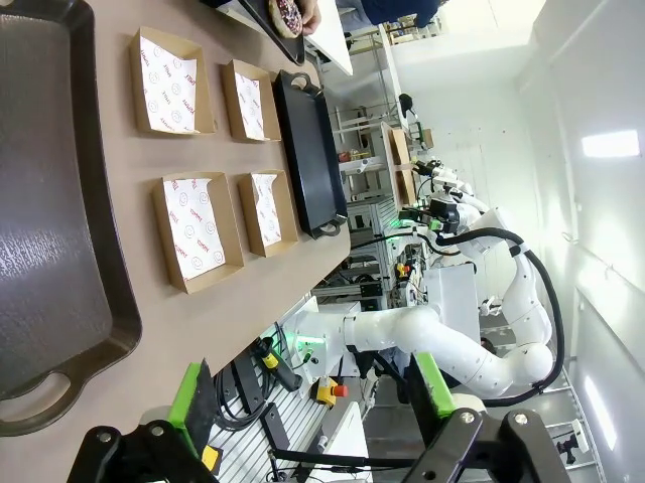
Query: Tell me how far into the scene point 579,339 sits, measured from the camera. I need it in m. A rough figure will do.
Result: Approximately 3.14 m
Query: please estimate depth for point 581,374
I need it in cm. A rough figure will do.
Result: Approximately 304 cm
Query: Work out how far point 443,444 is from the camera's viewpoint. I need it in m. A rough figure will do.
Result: Approximately 0.08 m
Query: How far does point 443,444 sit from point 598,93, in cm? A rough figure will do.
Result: Approximately 329 cm
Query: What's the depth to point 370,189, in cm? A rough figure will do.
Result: Approximately 303 cm
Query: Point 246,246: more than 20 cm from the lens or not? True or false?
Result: True
